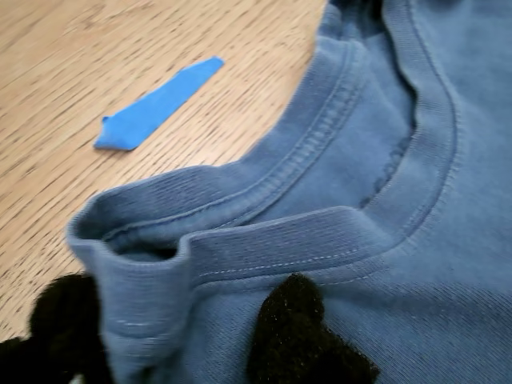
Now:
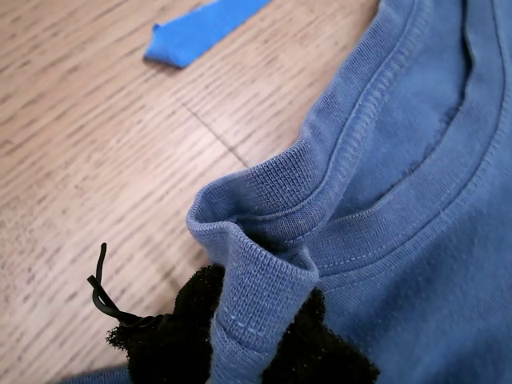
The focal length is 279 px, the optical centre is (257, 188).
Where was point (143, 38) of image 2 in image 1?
[95, 130]
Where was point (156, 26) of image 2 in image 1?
[105, 118]
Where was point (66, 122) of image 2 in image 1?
[23, 218]
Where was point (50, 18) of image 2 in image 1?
[11, 127]
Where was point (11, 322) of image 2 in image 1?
out of view
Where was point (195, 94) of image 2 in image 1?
[144, 172]
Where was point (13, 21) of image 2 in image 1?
out of view
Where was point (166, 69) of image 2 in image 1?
[116, 153]
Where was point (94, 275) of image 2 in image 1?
moved
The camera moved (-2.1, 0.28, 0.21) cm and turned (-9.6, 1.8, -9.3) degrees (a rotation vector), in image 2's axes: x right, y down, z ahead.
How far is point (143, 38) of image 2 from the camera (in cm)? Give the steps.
In image 1: (95, 130)
Lens distortion: small
With the camera's turn undone = (95, 130) rotated by (9.6, -1.8, 9.3) degrees = (89, 49)
Disparity in x = 89 - 143 = -54 px
Pixels from centre = 89 - 257 = -168 px
Depth = (focal length * move right - pixels from centre * move ahead) / disparity = (279 * (-2.1) - (-168) * 0.21) / (-54) = (-585.9 - (-35.28)) / (-54) = -550.62 / (-54) = 10.2 cm
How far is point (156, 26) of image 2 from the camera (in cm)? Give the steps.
In image 1: (105, 118)
Lens distortion: small
With the camera's turn undone = (105, 118) rotated by (9.6, -1.8, 9.3) degrees = (101, 37)
Disparity in x = 101 - 156 = -55 px
Pixels from centre = 101 - 257 = -156 px
Depth = (focal length * move right - pixels from centre * move ahead) / disparity = (279 * (-2.1) - (-156) * 0.21) / (-55) = (-585.9 - (-32.76)) / (-55) = -553.14 / (-55) = 10.1 cm
